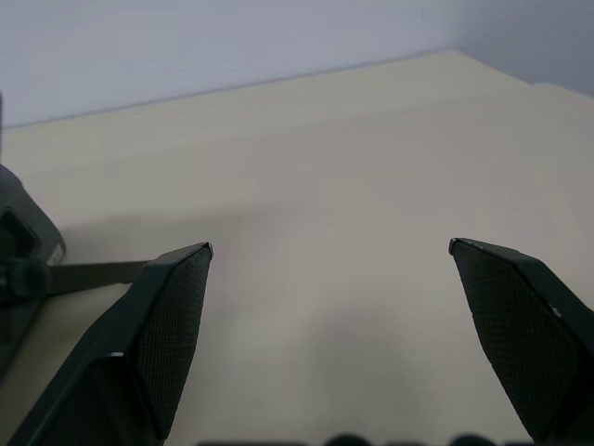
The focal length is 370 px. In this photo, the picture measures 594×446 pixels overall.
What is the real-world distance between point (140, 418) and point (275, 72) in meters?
0.512

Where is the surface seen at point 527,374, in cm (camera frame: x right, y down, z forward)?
(4.6, 3.0, 7.1)

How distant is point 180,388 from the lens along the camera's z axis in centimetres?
7.8

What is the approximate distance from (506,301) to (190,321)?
7.0cm

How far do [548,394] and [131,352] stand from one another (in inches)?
2.88

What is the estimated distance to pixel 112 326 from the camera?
0.062m

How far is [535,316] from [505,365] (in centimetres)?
1.6

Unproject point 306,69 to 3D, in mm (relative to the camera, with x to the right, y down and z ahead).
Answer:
(21, -217, 516)

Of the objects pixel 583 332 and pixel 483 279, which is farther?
pixel 483 279

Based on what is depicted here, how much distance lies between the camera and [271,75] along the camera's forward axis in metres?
0.516

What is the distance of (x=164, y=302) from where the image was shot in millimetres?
70

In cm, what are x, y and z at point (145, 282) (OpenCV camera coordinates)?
(-2.9, 1.2, 7.2)

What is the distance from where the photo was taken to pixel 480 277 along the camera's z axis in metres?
0.088

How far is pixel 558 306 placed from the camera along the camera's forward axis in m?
0.065

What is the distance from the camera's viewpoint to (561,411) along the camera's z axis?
0.206ft

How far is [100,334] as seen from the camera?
6.1 cm

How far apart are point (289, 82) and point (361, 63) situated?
10.7 cm

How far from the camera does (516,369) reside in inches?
2.90
